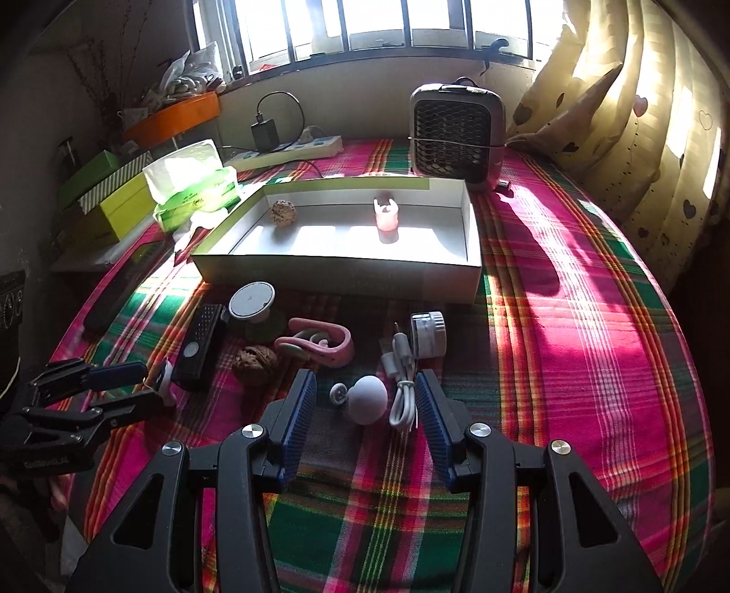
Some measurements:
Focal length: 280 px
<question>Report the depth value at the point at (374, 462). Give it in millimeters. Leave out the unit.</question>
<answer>129</answer>
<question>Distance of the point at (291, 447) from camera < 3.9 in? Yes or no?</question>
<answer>Yes.</answer>
